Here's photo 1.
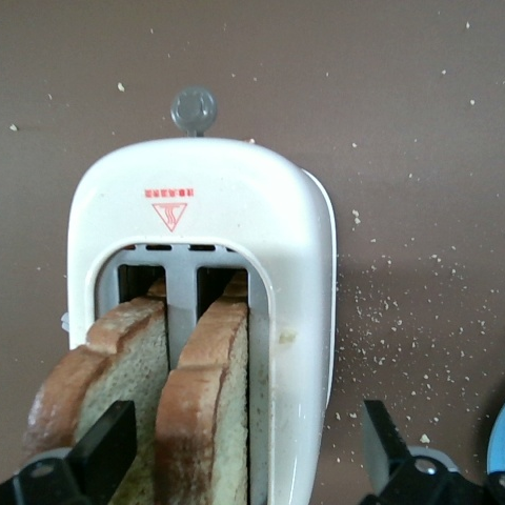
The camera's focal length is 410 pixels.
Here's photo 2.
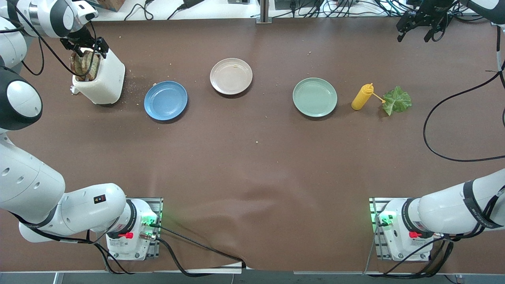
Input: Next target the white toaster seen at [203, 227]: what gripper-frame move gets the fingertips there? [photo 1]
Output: 0.023m to the left, 0.073m up and 0.030m forward in the hand's frame.
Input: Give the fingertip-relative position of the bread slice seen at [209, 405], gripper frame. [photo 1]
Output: 0.011m to the left, 0.016m up and 0.030m back, gripper frame.
